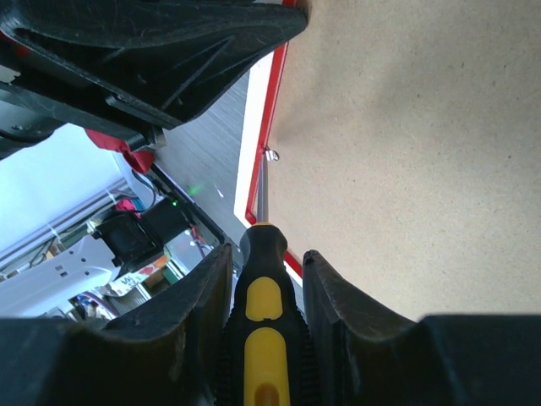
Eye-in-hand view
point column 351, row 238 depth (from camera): 25.6 cm
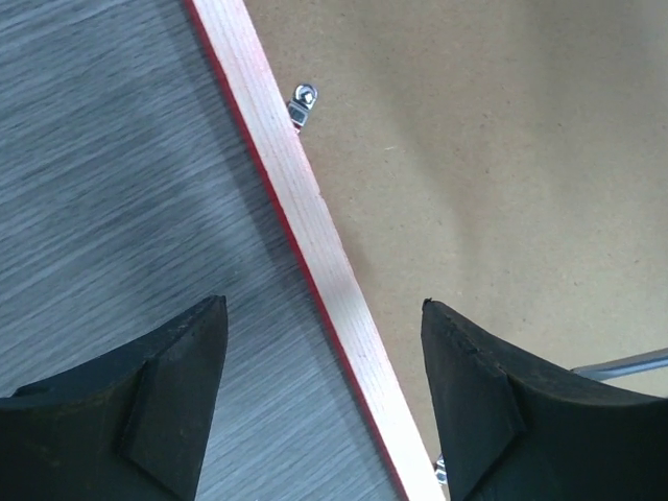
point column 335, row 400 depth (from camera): 19.9 cm
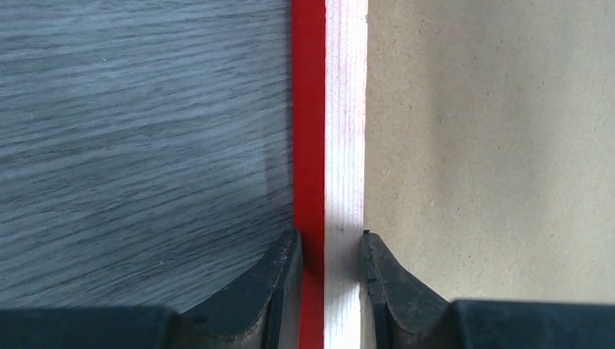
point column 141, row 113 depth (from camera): 11.9 cm
